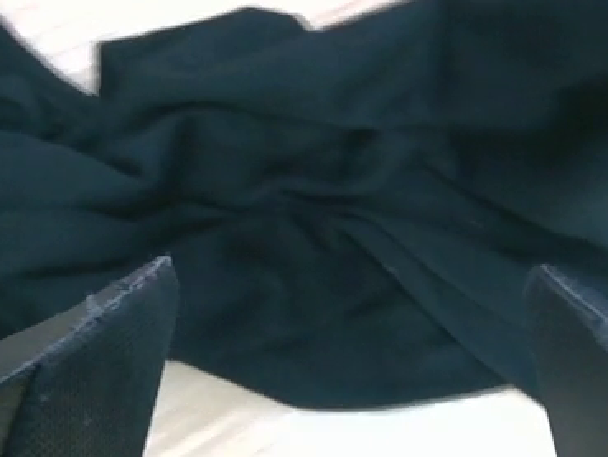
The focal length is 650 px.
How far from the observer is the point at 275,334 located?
0.253 m

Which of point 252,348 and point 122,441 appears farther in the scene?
point 252,348

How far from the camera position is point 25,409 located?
86mm

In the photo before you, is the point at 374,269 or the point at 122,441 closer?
the point at 122,441

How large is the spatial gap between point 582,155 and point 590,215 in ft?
0.091

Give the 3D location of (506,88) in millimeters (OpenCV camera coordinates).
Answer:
(74, -51, 227)

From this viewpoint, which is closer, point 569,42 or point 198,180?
point 569,42

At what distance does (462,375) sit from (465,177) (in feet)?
0.269

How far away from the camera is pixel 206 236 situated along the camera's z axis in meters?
0.246

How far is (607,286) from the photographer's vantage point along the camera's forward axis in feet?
0.866

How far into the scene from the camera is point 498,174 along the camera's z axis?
25.2cm

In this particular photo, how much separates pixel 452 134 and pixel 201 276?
0.362 feet

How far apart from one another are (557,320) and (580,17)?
12.0 centimetres

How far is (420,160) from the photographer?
10.45 inches

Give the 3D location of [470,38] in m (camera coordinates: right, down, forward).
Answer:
(0.061, -0.069, 0.230)

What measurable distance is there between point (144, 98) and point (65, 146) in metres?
0.034

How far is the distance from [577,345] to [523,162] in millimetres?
143

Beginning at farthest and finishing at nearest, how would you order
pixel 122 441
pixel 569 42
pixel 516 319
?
pixel 516 319 → pixel 569 42 → pixel 122 441

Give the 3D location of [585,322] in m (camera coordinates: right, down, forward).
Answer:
(0.049, 0.016, 0.109)

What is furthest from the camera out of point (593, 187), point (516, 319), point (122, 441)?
point (516, 319)

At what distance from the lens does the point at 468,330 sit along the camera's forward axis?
263 millimetres

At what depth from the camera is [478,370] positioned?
0.876 feet

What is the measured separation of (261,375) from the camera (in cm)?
25.6
